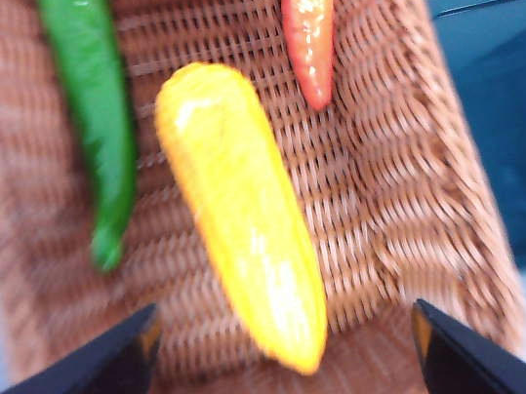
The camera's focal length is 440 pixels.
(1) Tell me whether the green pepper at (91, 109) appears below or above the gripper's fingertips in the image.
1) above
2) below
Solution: 1)
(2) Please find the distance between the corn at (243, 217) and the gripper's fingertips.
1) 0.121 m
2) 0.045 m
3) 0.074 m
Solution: 3)
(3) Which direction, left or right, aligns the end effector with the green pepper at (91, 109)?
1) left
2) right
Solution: 1)
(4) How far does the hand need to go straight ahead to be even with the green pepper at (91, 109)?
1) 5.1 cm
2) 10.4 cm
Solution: 2)
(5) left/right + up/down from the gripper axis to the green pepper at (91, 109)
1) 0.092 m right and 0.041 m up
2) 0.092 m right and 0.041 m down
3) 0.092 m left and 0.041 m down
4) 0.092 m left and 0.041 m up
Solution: 4)
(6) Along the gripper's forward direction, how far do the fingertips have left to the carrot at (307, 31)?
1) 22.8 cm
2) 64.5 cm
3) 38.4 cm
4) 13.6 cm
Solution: 4)
